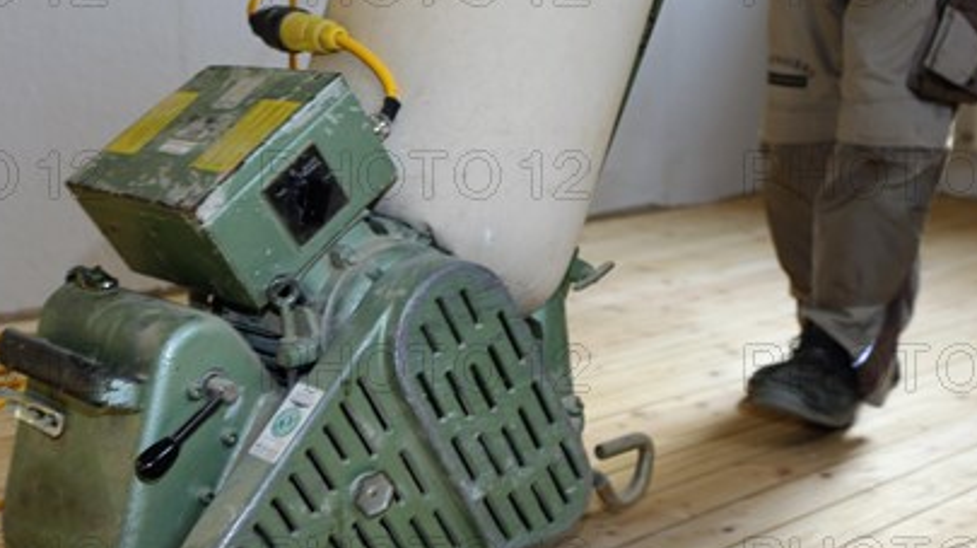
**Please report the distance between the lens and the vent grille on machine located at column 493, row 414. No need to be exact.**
208 centimeters

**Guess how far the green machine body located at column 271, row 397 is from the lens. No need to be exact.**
198 centimeters

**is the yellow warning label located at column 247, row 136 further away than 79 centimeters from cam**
Yes

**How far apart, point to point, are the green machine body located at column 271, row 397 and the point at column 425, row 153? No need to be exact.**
31 centimeters

